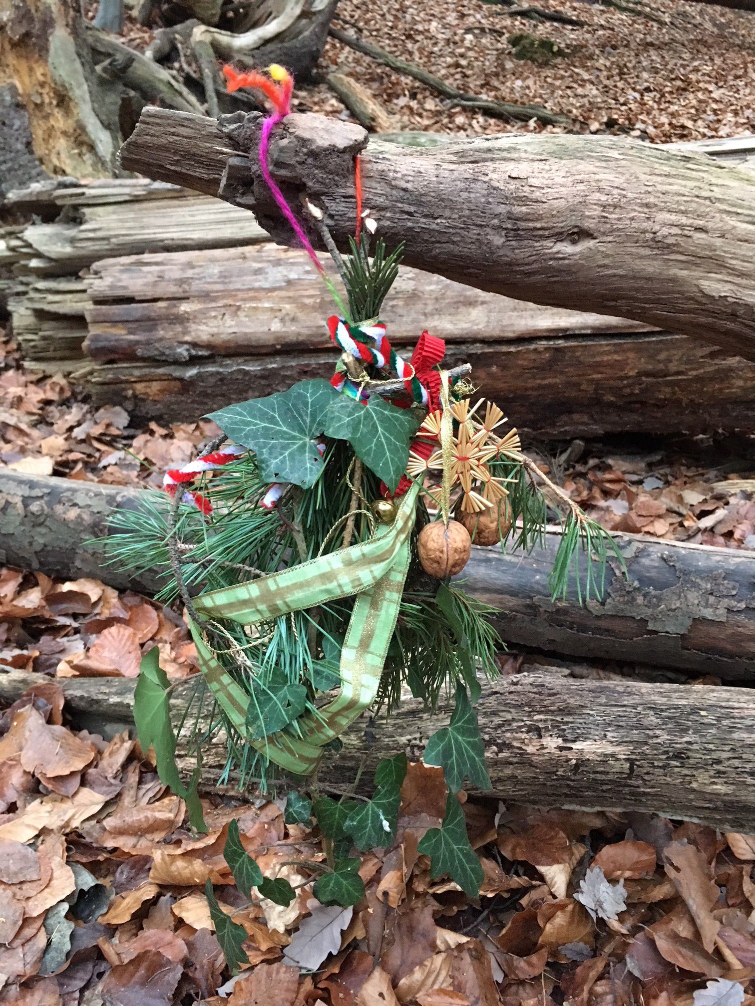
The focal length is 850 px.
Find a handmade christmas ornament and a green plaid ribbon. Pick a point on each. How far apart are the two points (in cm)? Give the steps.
Handmade christmas ornament: at (339, 529), depth ~ 59.5 cm
Green plaid ribbon: at (306, 593), depth ~ 55.4 cm
Difference in the image plane ~ 4.4 cm
Depth difference = 59.5 - 55.4 = 4.1 cm
Straight-line distance = sqrt(difference in the image plane**2 + depth difference**2) = sqrt(4.4**2 + 4.1**2) = 6.0 cm
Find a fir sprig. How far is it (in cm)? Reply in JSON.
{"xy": [369, 277], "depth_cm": 56.8}
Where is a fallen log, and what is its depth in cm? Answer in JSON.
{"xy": [447, 88], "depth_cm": 297.3}
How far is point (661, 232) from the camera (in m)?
0.778
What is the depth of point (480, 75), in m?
3.038
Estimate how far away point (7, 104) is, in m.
1.928
